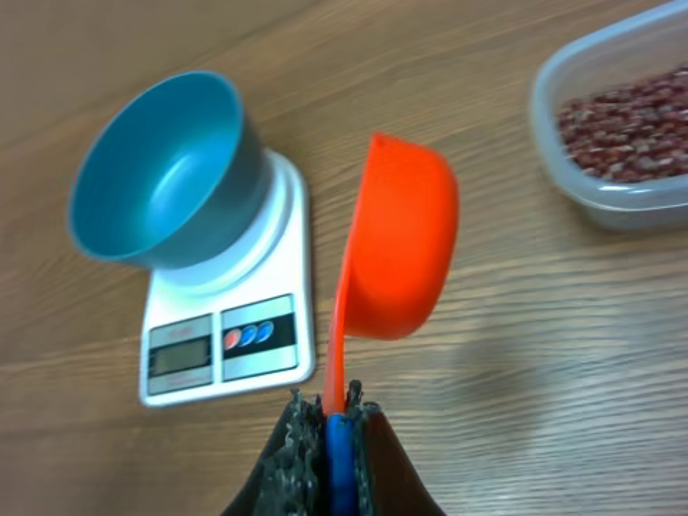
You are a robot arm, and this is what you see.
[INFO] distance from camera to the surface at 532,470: 10.0 in
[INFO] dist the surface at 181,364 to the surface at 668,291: 13.2 in
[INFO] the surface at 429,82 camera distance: 16.1 in
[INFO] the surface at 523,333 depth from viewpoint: 11.2 in
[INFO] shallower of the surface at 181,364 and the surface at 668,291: the surface at 668,291
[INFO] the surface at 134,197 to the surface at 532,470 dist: 14.8 in
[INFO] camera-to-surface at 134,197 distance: 16.4 in
